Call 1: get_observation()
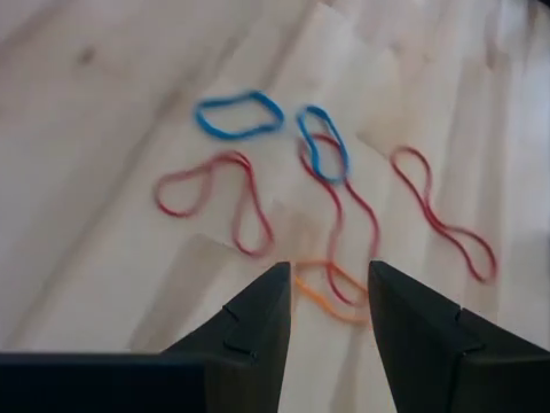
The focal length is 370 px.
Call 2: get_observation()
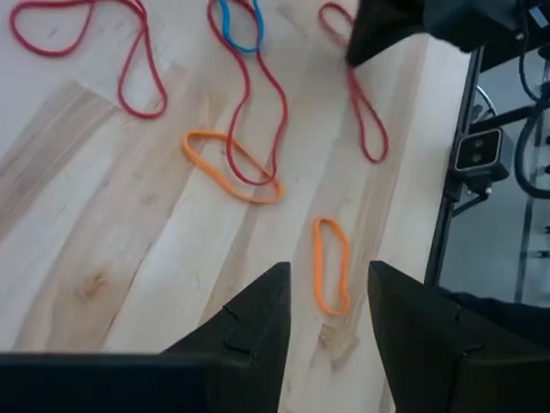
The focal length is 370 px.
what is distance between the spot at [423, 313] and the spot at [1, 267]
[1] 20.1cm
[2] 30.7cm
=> [1] 20.1cm
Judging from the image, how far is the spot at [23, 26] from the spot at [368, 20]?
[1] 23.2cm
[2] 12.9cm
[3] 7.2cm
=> [1] 23.2cm
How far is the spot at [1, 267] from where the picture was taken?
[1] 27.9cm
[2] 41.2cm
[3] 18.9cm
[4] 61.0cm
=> [3] 18.9cm
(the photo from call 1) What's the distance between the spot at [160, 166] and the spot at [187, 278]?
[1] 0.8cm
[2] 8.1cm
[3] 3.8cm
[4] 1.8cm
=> [2] 8.1cm
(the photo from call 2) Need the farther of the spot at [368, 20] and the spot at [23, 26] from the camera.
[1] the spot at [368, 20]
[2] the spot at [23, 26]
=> [1] the spot at [368, 20]
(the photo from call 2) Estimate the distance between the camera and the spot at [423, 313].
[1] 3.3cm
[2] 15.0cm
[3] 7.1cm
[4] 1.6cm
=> [3] 7.1cm
